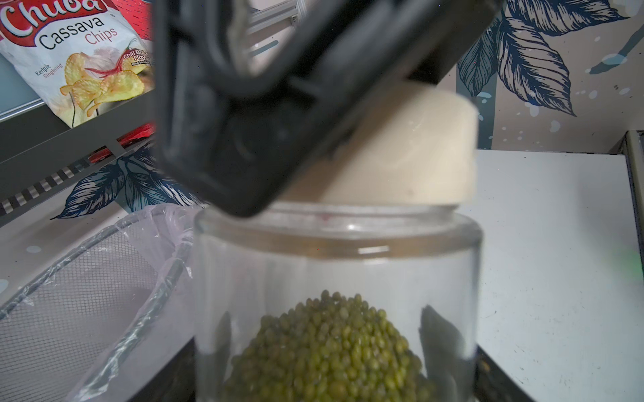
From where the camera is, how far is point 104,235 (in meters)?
0.283

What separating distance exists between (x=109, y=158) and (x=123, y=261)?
15.4cm

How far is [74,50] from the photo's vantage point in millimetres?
338

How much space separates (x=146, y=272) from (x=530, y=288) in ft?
1.774

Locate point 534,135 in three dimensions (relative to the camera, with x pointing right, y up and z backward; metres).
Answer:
(0.518, 0.138, -0.545)

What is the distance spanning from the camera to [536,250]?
13.94 inches

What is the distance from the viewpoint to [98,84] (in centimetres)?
34.9

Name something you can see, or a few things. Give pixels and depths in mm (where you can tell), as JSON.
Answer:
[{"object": "beige lid", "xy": [401, 156]}, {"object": "clear jar", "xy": [334, 271]}, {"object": "Chuba cassava chips bag", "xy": [87, 63], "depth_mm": 345}, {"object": "liner-covered mesh bin", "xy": [115, 233]}]

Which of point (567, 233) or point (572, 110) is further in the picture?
point (572, 110)

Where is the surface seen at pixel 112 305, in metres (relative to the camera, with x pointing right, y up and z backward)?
(-0.276, -0.136, -0.300)

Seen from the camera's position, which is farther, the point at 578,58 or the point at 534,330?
the point at 578,58

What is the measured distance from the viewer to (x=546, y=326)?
0.287m

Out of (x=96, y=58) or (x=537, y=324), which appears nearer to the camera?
(x=537, y=324)

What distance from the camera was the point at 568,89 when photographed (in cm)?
46.5

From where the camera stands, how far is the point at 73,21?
340 mm

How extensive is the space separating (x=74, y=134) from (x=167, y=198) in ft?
0.866

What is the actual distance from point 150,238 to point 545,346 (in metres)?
0.504

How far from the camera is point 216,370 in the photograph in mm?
83
